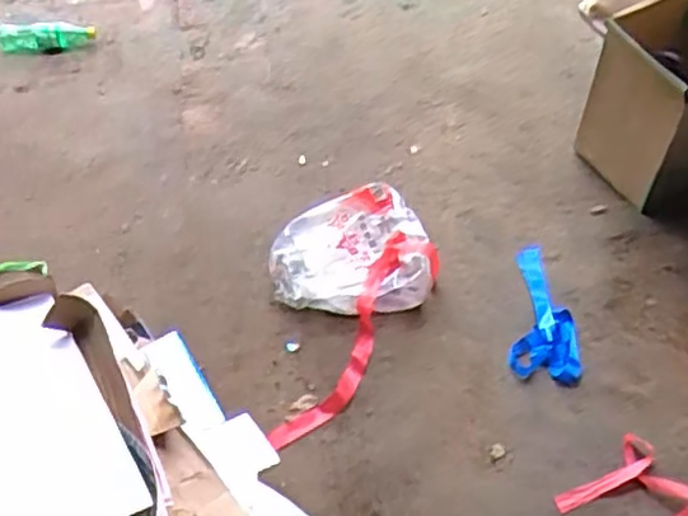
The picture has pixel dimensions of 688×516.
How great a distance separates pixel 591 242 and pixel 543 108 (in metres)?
0.331

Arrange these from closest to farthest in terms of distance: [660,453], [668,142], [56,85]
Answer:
[660,453]
[668,142]
[56,85]

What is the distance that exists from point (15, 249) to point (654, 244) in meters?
1.290

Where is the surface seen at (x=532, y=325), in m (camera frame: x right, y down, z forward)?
(0.337, 0.122, 1.391)

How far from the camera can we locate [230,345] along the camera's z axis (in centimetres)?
141.0

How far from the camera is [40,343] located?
3.576 ft

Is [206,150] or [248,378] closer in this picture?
[248,378]

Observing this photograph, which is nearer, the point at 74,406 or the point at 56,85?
the point at 74,406

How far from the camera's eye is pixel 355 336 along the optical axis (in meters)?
1.389

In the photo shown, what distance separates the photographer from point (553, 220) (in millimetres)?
1545

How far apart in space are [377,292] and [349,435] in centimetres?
26.4

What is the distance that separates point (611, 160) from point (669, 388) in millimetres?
488

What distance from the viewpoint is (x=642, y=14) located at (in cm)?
147.9

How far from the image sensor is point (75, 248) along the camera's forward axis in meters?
1.584

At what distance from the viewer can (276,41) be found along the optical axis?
1896 millimetres

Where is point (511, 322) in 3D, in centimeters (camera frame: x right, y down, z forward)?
(30.2, 11.6, 140.2)

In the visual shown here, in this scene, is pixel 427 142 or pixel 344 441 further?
pixel 427 142

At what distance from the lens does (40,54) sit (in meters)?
2.008

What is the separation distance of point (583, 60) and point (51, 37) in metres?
1.333

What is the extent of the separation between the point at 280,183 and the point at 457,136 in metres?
0.388

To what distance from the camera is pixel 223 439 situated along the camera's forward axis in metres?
1.198

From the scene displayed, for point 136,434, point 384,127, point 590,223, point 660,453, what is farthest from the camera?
point 384,127

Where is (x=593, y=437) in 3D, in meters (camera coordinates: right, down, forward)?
(0.407, 0.294, 1.267)
